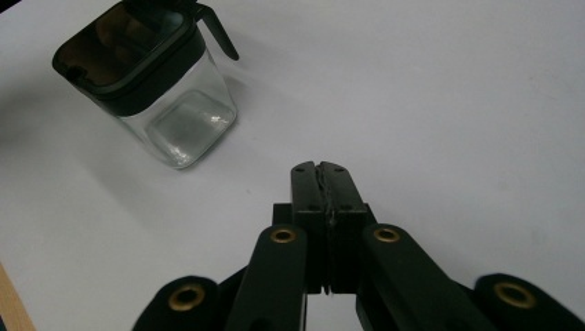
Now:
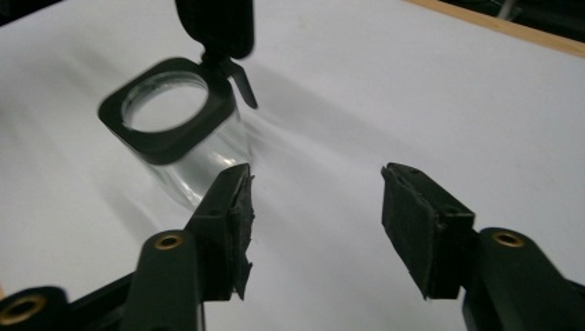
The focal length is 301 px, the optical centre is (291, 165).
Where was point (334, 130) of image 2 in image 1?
[323, 71]
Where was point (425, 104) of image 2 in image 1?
[420, 30]
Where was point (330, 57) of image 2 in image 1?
out of view
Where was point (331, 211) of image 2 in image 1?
[326, 152]
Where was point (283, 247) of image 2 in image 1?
[277, 194]
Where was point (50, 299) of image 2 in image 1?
on the gripper
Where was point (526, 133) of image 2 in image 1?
[538, 42]
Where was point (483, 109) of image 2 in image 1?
[487, 26]
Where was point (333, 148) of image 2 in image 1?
[323, 89]
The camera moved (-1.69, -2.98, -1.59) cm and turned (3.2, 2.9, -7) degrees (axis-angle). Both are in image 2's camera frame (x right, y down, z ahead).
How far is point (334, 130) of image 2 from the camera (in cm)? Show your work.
Match in image 1: (323, 71)
Lens distortion: small
With the camera's turn undone = (323, 71) rotated by (-3.2, -2.9, 7) degrees = (317, 93)
Disparity in y = 93 − 130 = -37 px
Pixels from centre = 93 − 165 = -72 px
Depth = (focal length × move down − pixels from centre × move ahead) ÷ disparity = (301 × (-2.98) − (-72) × (-1.59)) ÷ (-37) = (-896.98 − 114.48) ÷ (-37) = -1011.46 ÷ (-37) = 27.3 cm
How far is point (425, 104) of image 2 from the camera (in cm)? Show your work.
Match in image 1: (420, 30)
Lens distortion: small
With the camera's turn undone = (420, 30) rotated by (-3.2, -2.9, 7) degrees = (414, 67)
Disparity in y = 67 − 104 = -37 px
Pixels from centre = 67 − 165 = -98 px
Depth = (focal length × move down − pixels from centre × move ahead) ÷ disparity = (301 × (-2.98) − (-98) × (-1.59)) ÷ (-37) = (-896.98 − 155.82) ÷ (-37) = -1052.8 ÷ (-37) = 28.5 cm
